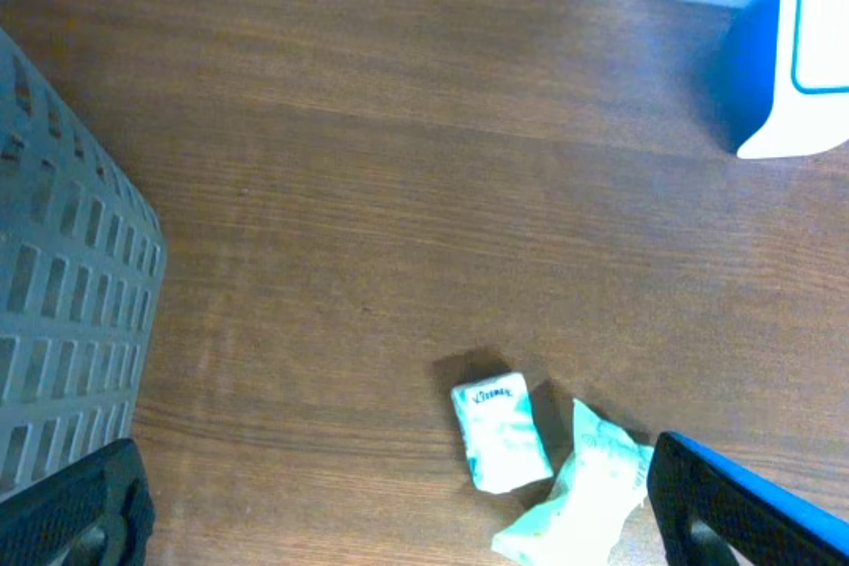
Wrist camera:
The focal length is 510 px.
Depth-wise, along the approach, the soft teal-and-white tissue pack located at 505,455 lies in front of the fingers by 193 mm.
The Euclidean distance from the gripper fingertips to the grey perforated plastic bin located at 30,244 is 201 mm.
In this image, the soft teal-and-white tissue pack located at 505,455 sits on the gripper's right.
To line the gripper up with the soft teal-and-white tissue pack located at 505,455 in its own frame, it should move 72 mm right and 188 mm down.
